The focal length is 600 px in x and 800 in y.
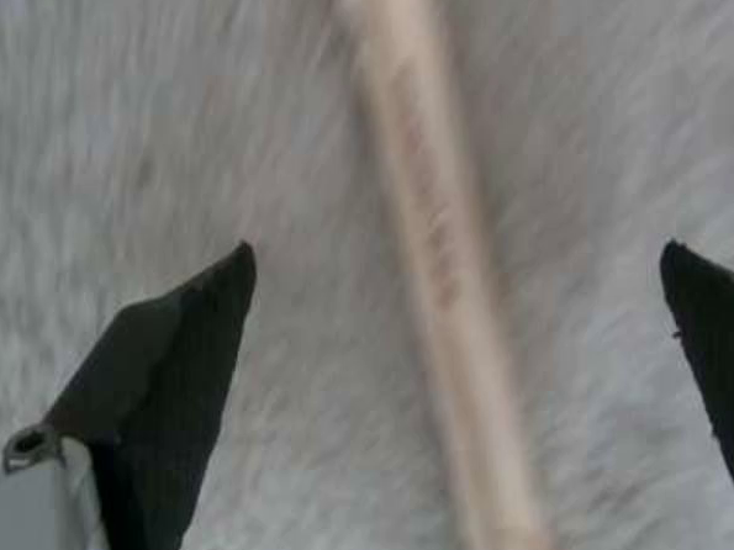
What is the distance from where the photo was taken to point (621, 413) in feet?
0.463

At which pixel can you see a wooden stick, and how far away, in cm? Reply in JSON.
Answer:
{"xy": [428, 233], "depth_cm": 12.5}

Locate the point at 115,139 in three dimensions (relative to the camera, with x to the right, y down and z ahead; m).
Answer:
(-0.049, -0.020, 0.121)

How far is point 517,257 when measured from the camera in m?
0.131

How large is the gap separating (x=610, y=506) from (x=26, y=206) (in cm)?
14.2

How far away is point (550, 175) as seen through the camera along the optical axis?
0.129 m

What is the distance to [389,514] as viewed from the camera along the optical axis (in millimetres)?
142

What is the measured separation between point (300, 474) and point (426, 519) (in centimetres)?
3.2

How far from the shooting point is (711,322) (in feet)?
0.356

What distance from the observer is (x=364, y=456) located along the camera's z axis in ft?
0.455

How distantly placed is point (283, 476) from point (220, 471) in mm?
14

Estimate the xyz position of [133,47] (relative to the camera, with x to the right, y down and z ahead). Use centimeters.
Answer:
(-4.5, -3.3, 11.8)

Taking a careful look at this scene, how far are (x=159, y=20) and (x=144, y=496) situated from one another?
2.73 inches

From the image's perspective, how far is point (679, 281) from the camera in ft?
0.387

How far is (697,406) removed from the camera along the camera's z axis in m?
0.143
